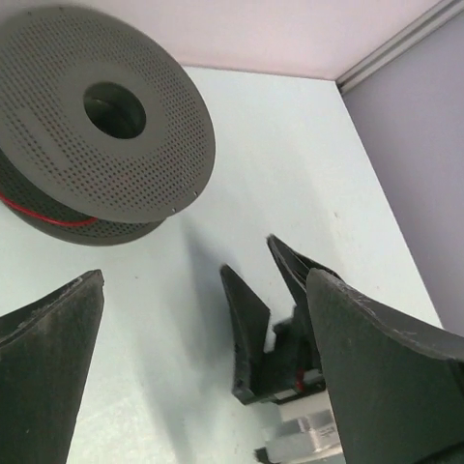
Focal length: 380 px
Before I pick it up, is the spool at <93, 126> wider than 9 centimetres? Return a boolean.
True

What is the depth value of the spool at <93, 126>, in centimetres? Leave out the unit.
29.6

